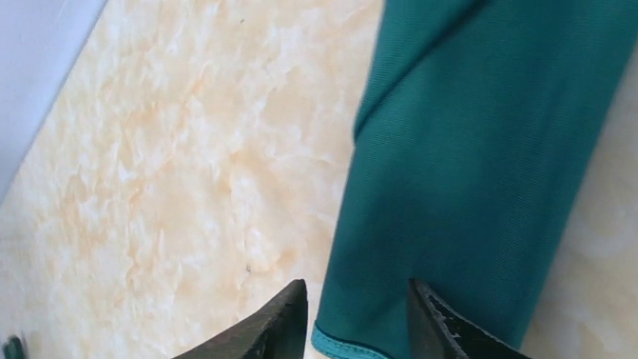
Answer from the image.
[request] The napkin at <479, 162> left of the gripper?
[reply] nope
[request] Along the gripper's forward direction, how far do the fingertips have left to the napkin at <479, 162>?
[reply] 1.6 centimeters
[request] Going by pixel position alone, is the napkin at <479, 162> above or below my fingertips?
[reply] above
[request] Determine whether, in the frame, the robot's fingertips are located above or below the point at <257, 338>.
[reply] above
